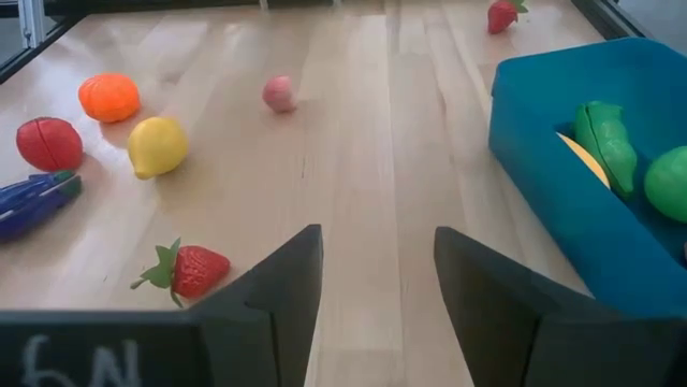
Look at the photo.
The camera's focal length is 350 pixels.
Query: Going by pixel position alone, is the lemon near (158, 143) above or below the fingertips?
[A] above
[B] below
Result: A
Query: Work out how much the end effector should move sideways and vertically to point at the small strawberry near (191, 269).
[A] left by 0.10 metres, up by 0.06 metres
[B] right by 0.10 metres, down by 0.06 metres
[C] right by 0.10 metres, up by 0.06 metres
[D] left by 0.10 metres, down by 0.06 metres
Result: D
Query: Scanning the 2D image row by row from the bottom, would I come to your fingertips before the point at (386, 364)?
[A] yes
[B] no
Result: B
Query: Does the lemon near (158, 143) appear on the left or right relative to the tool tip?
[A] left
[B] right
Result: A
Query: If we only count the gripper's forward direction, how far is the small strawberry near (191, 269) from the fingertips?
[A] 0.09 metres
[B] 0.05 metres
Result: A
